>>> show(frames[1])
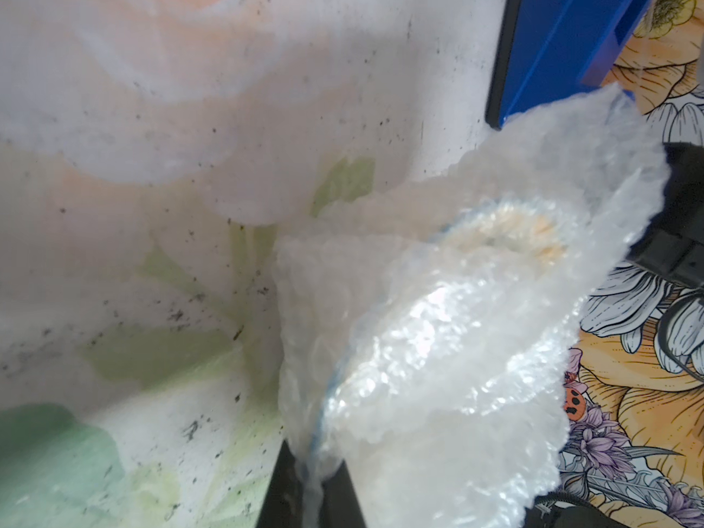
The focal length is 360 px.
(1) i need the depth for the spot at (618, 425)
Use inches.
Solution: About 25.4 inches from the camera.
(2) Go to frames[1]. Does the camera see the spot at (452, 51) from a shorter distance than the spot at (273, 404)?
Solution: no
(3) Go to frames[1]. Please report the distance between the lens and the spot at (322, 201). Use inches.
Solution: Roughly 4.9 inches.
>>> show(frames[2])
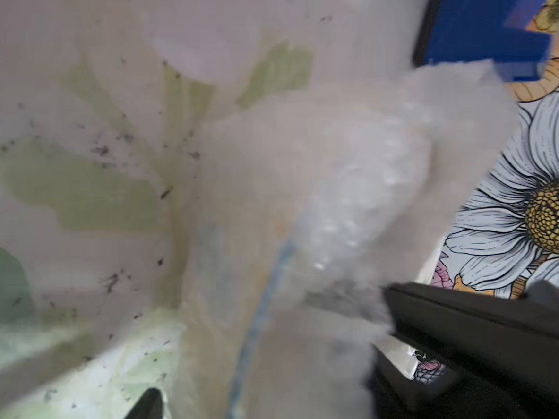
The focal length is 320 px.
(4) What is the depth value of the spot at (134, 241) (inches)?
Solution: Approximately 3.5 inches.
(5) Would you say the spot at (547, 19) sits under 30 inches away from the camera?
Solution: yes
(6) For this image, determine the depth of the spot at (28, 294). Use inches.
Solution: 2.8 inches, roughly.
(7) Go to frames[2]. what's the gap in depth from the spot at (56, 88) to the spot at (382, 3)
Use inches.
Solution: My estimate is 3.9 inches.
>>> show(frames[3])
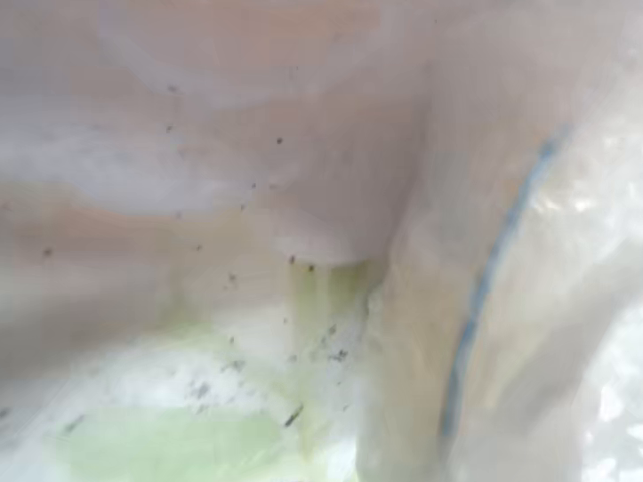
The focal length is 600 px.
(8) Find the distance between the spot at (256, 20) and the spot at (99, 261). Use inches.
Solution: Around 1.7 inches, point to point.
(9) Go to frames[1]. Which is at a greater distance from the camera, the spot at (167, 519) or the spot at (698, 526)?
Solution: It would be the spot at (698, 526).
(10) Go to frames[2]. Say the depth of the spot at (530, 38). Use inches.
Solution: About 7.6 inches.
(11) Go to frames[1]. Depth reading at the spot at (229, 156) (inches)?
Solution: Its depth is about 3.6 inches.
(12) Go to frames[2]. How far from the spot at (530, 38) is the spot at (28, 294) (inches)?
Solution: About 10.0 inches apart.
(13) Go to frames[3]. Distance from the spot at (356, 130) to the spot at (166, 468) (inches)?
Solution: The distance is about 2.7 inches.
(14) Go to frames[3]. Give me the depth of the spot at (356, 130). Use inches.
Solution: That's 4.9 inches.
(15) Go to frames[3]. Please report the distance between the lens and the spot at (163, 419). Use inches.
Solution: Depth: 5.0 inches.
